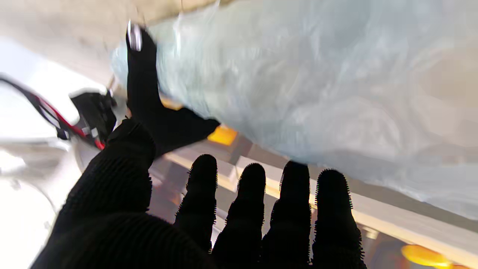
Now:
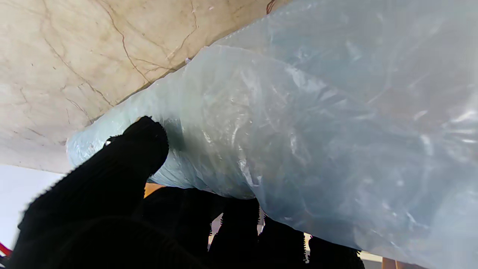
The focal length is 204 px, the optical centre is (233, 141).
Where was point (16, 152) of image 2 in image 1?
[29, 32]
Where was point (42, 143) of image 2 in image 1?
[62, 34]
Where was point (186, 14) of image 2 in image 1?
out of view
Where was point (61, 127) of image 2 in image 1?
[90, 27]
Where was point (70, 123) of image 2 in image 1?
[100, 27]
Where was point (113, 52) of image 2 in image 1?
out of view
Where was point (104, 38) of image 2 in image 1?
out of view
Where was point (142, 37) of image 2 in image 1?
out of view
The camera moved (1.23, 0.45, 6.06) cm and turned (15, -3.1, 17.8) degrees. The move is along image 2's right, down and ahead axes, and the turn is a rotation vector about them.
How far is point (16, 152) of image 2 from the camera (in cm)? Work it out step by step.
Same point in image 1: (29, 32)
Lens distortion: too large to triangulate
Depth by eye: about 44.3 cm
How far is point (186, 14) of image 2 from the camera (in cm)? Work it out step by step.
Same point in image 1: out of view, so can't triangulate
Depth by eye: about 11.2 cm
